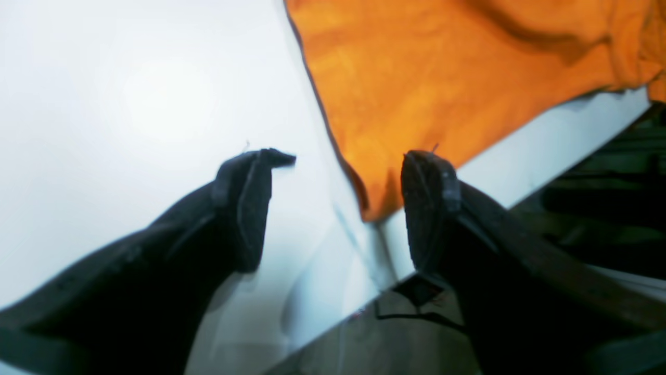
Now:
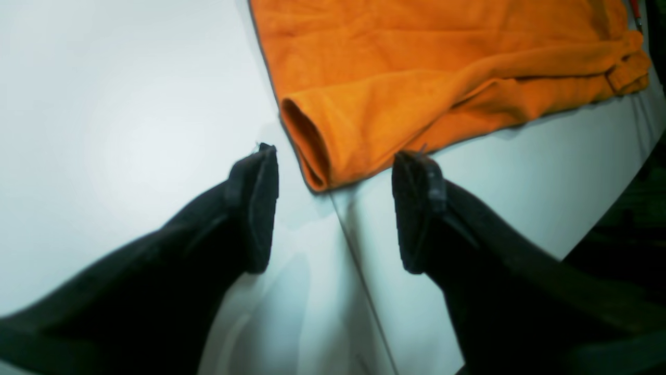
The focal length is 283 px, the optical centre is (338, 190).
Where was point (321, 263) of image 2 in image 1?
[285, 79]
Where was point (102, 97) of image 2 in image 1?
out of view
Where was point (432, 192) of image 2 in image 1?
on the gripper
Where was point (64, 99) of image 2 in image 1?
out of view
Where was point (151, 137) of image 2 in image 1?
out of view
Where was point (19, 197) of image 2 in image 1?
out of view
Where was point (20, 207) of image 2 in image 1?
out of view
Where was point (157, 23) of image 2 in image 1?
out of view
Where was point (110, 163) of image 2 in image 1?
out of view
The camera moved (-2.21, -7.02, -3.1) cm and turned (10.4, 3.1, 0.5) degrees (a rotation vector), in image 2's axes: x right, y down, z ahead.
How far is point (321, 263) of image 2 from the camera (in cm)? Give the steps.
In image 1: (285, 79)
Lens distortion: small
Corrected for the turn = (285, 79) rotated by (-10.4, -3.1, -0.5) degrees = (271, 135)
Disparity in y = 135 - 263 = -128 px
Pixels from centre = 135 - 190 = -55 px
Depth = (focal length × move down - pixels from centre × move ahead) / disparity = (283 × (-7.02) - (-55) × (-3.1)) / (-128) = (-1986.66 - 170.5) / (-128) = -2157.16 / (-128) = 16.9 cm
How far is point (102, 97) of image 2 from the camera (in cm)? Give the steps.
In image 1: out of view, so can't triangulate
Depth ≈ 12.9 cm
